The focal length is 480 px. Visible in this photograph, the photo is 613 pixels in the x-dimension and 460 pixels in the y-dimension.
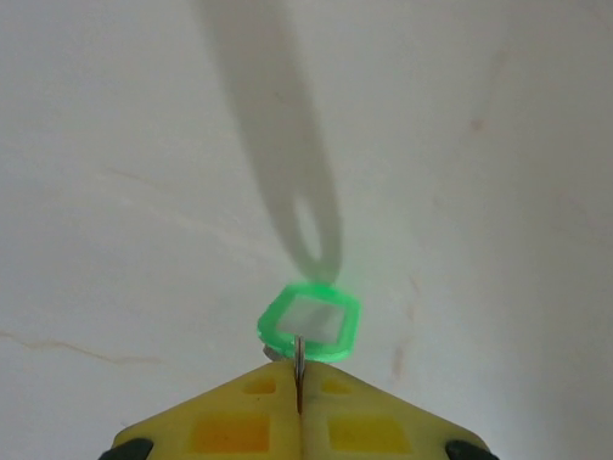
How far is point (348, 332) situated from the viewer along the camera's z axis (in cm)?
12.9

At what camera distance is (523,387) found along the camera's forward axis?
149mm

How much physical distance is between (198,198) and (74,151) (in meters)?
0.039

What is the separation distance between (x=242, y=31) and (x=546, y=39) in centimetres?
7.5

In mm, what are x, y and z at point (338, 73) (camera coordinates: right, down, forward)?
(8, -40, 122)

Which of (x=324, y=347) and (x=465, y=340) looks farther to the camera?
(x=465, y=340)

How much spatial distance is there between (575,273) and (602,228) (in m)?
0.014

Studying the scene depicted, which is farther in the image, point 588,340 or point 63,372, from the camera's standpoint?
point 63,372

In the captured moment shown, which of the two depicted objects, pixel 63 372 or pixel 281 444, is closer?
pixel 281 444

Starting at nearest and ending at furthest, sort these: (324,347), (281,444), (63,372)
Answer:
(281,444), (324,347), (63,372)

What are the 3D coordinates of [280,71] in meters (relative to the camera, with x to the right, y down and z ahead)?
(-0.007, -0.042, 0.124)

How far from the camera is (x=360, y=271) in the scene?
0.463ft

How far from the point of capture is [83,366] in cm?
16.5

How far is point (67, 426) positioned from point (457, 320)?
0.475 ft

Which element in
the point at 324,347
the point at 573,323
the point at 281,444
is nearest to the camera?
the point at 281,444

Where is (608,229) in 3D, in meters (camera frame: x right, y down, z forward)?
(0.081, 0.000, 0.129)

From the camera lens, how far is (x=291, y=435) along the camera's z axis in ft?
0.216

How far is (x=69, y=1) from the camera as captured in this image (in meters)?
0.123

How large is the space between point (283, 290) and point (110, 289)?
5.7cm

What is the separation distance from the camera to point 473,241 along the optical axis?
13.4cm

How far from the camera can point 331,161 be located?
0.428 ft

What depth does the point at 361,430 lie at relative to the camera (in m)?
0.073

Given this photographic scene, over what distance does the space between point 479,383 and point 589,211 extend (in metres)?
0.061
